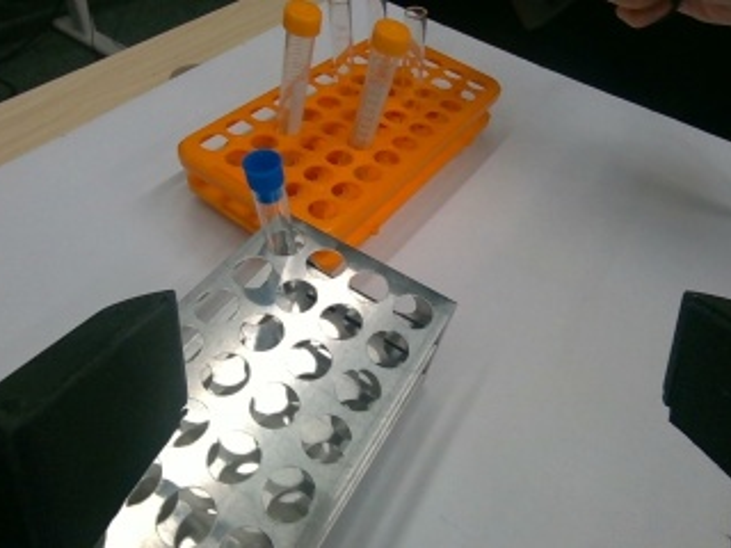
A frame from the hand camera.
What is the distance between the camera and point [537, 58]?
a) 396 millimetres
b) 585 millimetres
b

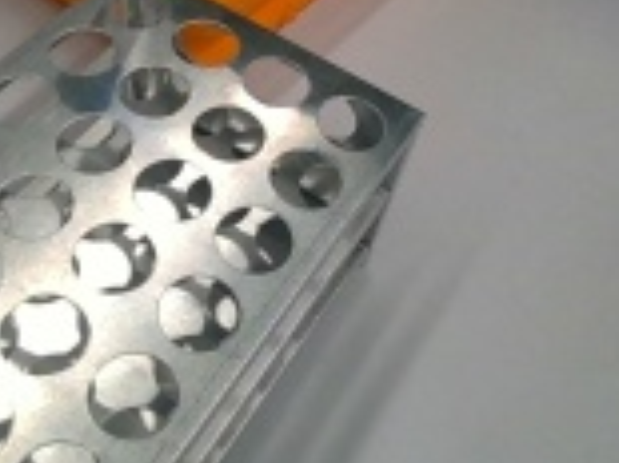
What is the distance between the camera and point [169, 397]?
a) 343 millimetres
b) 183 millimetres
b

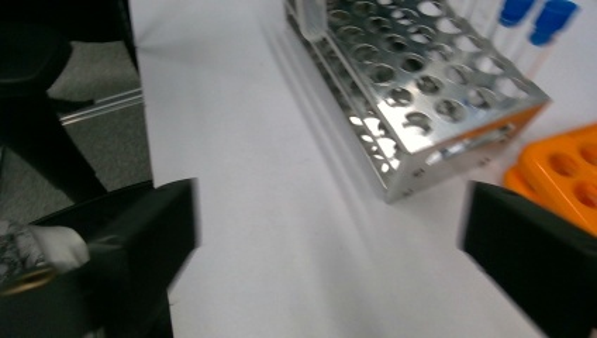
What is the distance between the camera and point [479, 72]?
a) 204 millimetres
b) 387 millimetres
a

